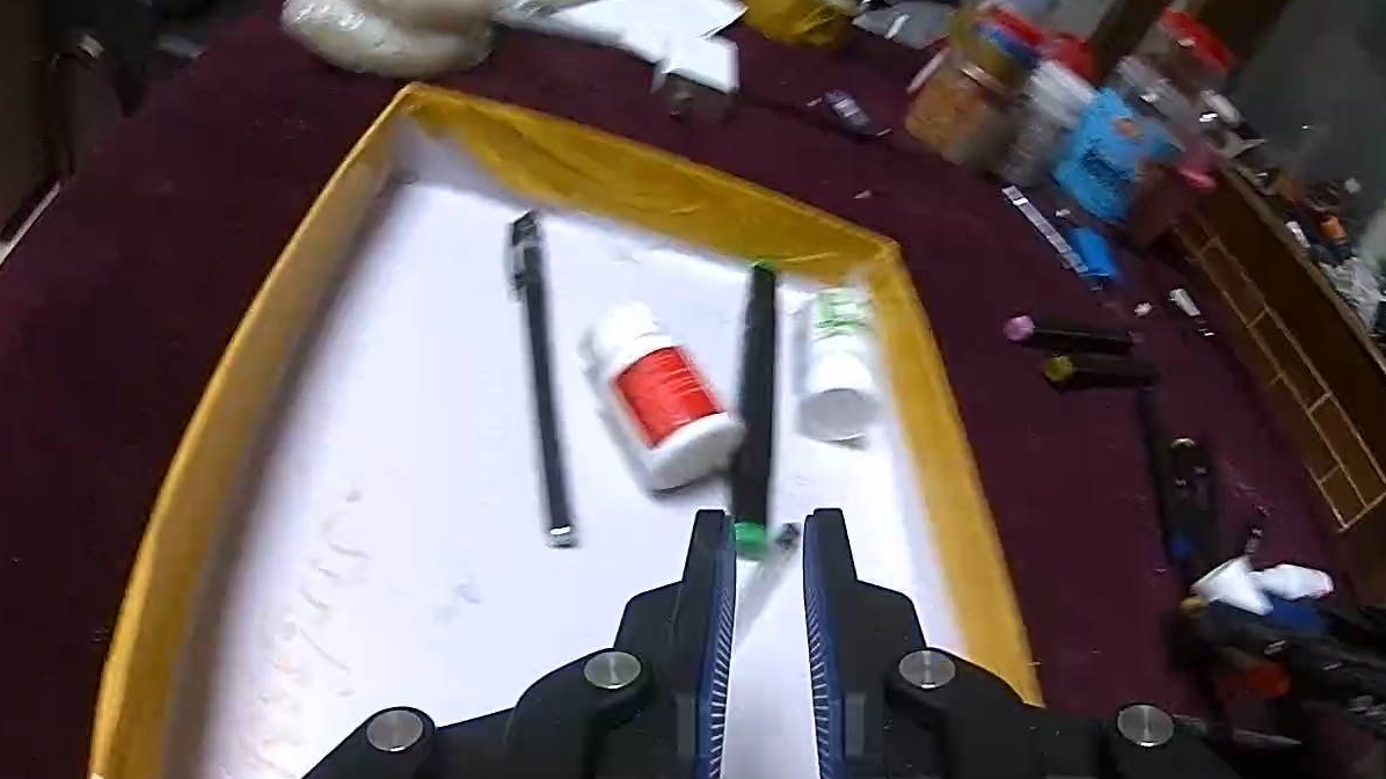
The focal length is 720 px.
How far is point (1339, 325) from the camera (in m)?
0.915
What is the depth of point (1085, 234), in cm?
58.2
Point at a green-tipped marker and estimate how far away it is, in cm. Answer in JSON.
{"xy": [758, 399], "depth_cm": 25.5}
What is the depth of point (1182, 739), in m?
0.059
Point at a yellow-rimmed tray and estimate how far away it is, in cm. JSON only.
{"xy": [617, 161], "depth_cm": 28.1}
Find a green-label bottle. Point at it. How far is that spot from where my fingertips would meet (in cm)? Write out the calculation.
Where the fingertips would meet: at (764, 536), depth ≈ 13.1 cm
Green-label bottle: at (839, 358), depth ≈ 26.7 cm
Ahead = object depth - fingertip depth = 26.7 - 13.1 = 13.6 cm
Right of the fingertips ≈ 2.8 cm
Down from the fingertips ≈ -3.2 cm
Total distance = √(ahead² + right² + down²) = √(13.6² + 2.8² + (-3.2)²) = 14.2 cm
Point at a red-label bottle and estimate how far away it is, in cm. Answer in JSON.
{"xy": [663, 399], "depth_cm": 21.4}
